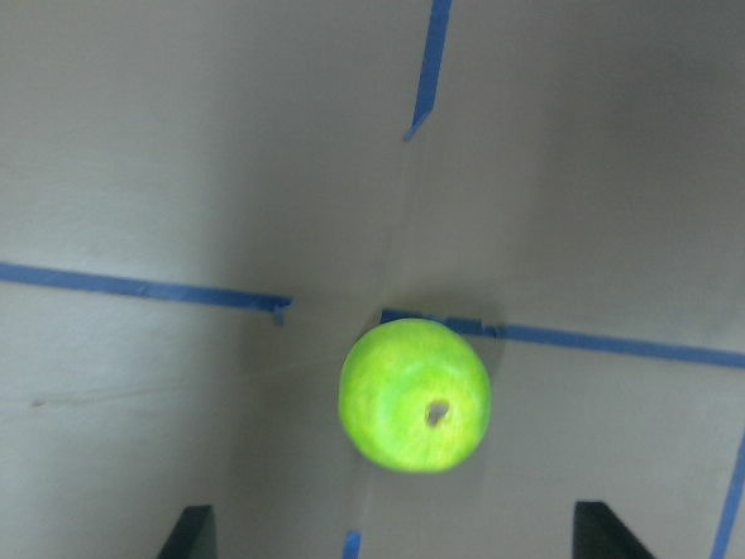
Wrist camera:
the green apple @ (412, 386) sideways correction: right 0.019 meters
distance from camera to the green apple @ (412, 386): 0.278 meters
